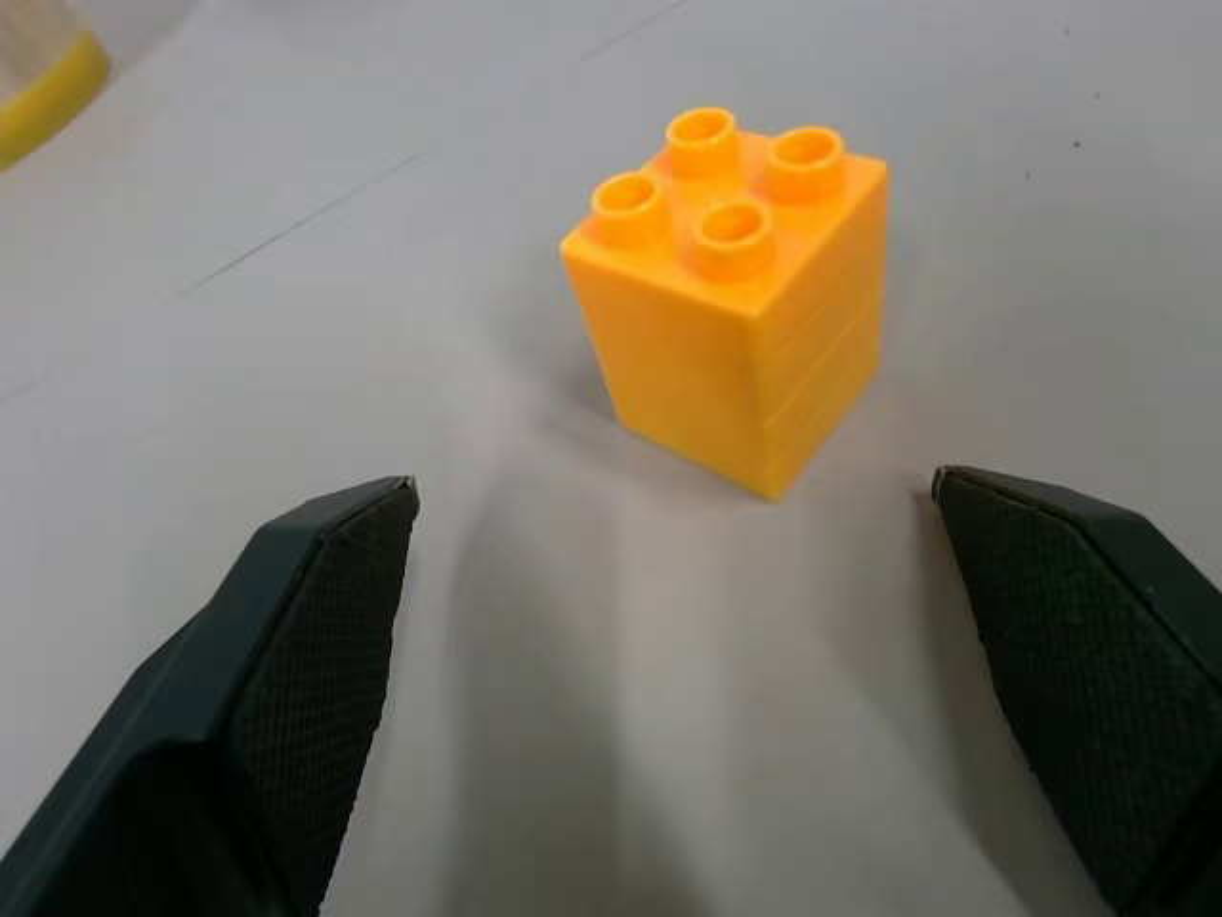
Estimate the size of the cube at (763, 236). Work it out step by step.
Real span ≈ 4.7 cm
Edges: (638, 432), (832, 130)
Apparent span = √((832 − 638)² + (432 − 130)²) = 359 px
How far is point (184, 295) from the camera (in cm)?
17.8
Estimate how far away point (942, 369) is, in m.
0.114
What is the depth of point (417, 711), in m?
0.098
